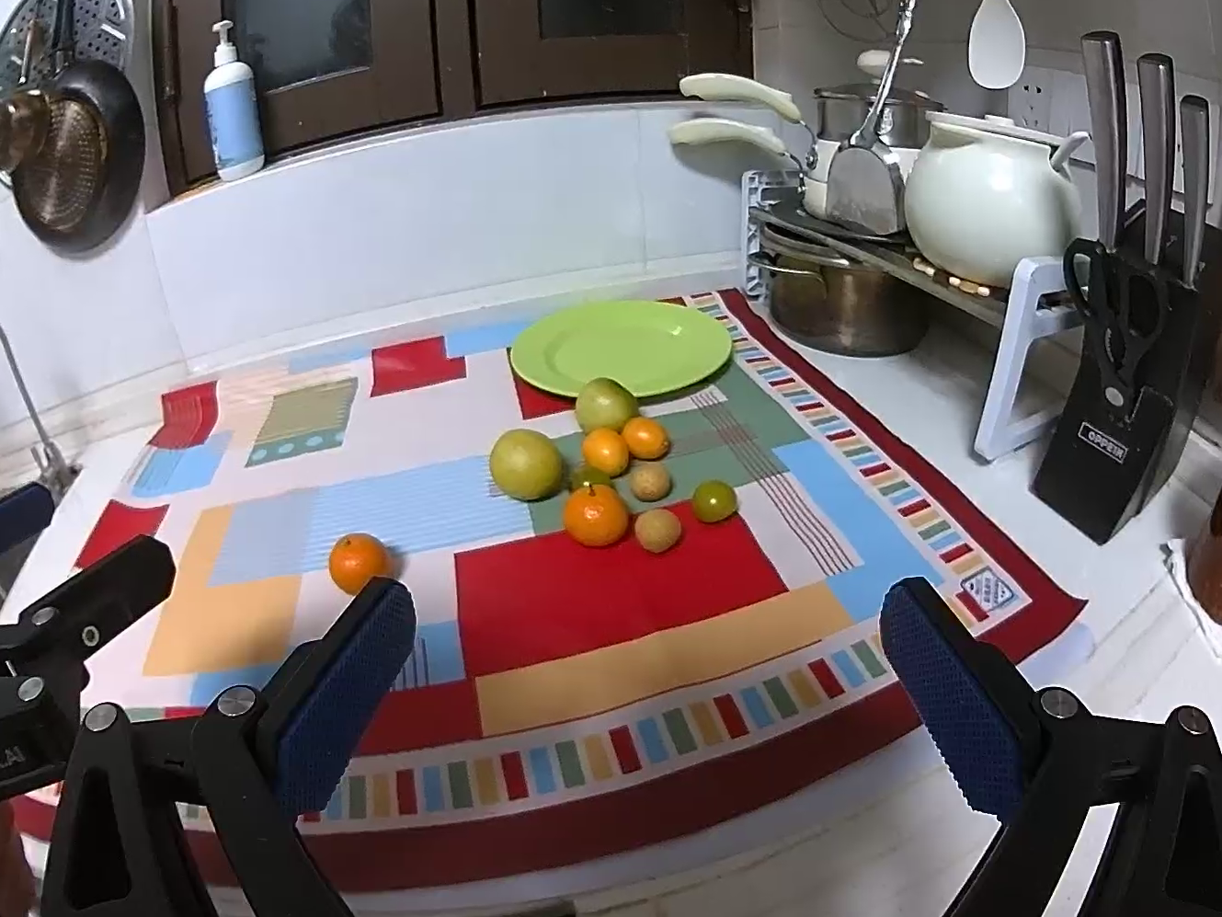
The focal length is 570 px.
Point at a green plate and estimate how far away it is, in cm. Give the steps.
Location: (657, 349)
Opposite edges: (511, 349), (731, 349)
Size in pixels = 731 - 511 = 220 px
Actual size ~ 22.2 cm
Distance = focal length * actual size / size in pixels = 570 * 22.2 / 220 = 57.5 cm
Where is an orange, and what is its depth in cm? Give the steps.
Location: (596, 519)
Opposite edges: (563, 515), (628, 515)
Size in pixels = 628 - 563 = 65 px
Actual size ~ 4.1 cm
Distance = focal length * actual size / size in pixels = 570 * 4.1 / 65 = 36.0 cm
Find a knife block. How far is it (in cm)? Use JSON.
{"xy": [1107, 461], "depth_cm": 29.9}
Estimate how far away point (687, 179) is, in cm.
63.9
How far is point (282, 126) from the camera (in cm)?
49.8
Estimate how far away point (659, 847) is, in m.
0.187
